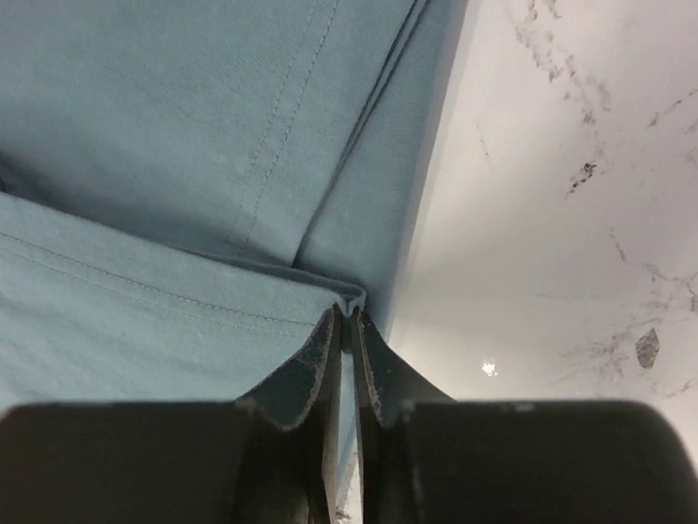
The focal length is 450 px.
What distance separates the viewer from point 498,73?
0.386ft

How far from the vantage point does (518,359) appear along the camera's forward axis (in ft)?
0.479

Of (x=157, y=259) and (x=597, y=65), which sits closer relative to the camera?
(x=597, y=65)

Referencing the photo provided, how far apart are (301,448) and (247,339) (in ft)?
0.412

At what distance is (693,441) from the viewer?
0.135m

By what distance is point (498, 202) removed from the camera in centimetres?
13.0

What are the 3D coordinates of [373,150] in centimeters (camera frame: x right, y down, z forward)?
(0.7, -3.3, 13.3)

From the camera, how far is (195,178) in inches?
6.07

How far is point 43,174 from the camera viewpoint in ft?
0.575

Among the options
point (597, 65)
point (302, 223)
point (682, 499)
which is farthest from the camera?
point (302, 223)

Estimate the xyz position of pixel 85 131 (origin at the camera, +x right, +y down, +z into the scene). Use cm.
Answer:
(-9.4, -4.7, 16.0)

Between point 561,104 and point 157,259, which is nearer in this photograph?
point 561,104

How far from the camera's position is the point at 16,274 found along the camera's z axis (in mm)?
186

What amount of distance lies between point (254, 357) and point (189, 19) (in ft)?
0.376

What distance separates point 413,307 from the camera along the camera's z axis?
0.502ft

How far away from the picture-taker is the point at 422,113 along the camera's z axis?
0.126 meters

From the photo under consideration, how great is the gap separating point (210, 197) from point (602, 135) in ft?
0.395

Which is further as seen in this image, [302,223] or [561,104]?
[302,223]

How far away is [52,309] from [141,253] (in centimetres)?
5.9

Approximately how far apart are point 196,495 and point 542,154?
119 mm

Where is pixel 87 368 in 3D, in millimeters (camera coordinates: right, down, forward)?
(-117, 48, 200)

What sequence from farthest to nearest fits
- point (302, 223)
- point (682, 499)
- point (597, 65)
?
point (302, 223) → point (597, 65) → point (682, 499)

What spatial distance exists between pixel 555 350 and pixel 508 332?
1.5 centimetres
